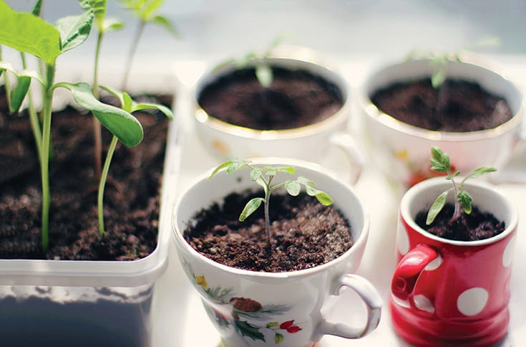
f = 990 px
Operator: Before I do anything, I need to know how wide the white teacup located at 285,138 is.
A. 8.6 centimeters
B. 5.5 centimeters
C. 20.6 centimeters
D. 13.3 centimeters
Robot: A
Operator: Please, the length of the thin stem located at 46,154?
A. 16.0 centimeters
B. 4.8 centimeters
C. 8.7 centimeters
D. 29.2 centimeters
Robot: C
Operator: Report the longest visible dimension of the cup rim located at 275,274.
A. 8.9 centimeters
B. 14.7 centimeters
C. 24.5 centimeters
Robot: A
